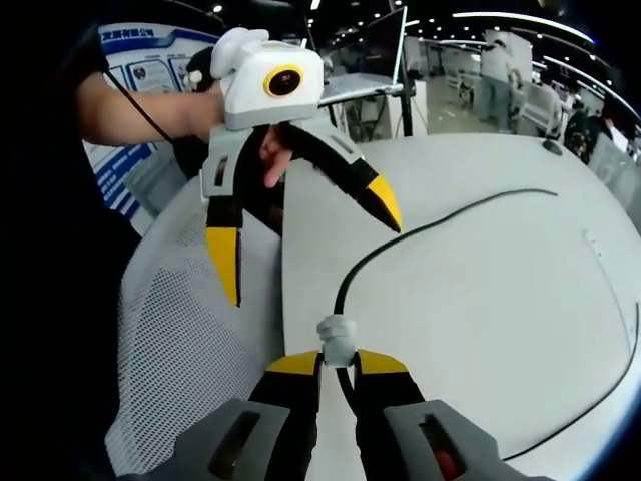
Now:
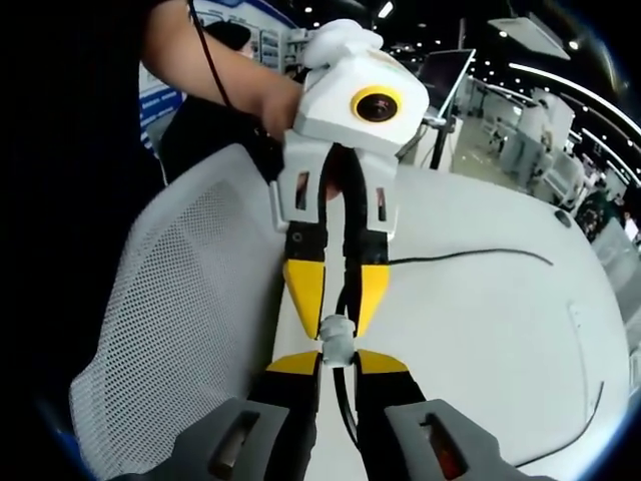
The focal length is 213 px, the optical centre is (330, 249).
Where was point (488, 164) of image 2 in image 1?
[465, 117]
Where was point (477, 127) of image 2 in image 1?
[442, 85]
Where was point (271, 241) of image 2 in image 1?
[263, 255]
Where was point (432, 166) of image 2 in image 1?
[406, 134]
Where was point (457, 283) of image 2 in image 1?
[460, 242]
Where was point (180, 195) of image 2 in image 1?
[161, 239]
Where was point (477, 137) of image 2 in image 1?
[445, 94]
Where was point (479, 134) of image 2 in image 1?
[446, 91]
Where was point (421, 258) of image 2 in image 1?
[416, 227]
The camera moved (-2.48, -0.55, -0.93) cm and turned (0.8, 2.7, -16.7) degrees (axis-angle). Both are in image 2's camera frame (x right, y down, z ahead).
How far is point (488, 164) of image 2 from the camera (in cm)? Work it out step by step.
Same point in image 1: (465, 117)
Lens distortion: too large to triangulate
Depth by eye ~ 254.8 cm
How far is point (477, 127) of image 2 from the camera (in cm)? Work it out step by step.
Same point in image 1: (442, 85)
Lens distortion: too large to triangulate
Depth by eye ~ 328.1 cm
